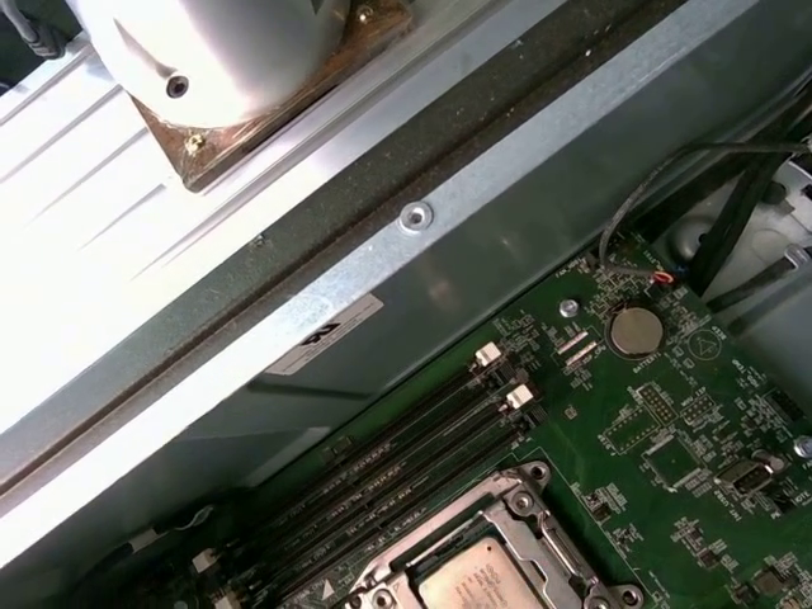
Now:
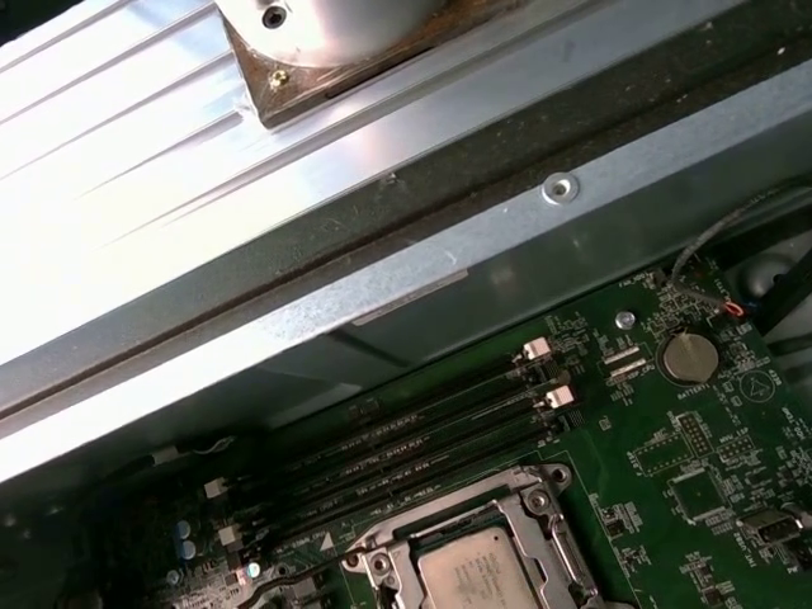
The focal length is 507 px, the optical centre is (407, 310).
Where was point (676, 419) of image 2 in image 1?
[637, 392]
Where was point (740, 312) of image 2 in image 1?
[670, 279]
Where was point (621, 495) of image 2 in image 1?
[600, 478]
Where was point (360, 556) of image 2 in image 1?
[362, 596]
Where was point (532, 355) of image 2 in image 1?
[485, 362]
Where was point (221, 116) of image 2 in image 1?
[147, 190]
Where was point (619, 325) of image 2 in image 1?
[564, 314]
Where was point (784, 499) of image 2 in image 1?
[753, 447]
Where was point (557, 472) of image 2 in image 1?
[536, 470]
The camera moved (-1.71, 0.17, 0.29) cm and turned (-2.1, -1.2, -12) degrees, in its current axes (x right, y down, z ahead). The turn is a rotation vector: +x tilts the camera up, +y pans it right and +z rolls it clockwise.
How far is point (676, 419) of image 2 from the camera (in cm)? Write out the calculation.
Same point in image 1: (637, 392)
Lens distortion: small
With the camera's turn undone = (637, 392) rotated by (2.1, 1.2, 12) degrees = (628, 421)
Shift in x = 628 - 676 = -48 px
Pixels from centre = 628 - 407 = 221 px
Depth = (focal length * move right - pixels from centre * move ahead) / shift = (507 * (-1.71) - 221 * 0.29) / (-48) = (-866.97 - 64.09) / (-48) = -931.06 / (-48) = 19.4 cm
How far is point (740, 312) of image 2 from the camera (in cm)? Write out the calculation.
Same point in image 1: (670, 279)
Lens distortion: small
With the camera's turn undone = (670, 279) rotated by (2.1, 1.2, 12) degrees = (686, 317)
Shift in x = 686 - 740 = -54 px
Pixels from centre = 686 - 407 = 279 px
Depth = (focal length * move right - pixels from centre * move ahead) / shift = (507 * (-1.71) - 279 * 0.29) / (-54) = (-866.97 - 80.91) / (-54) = -947.88 / (-54) = 17.6 cm
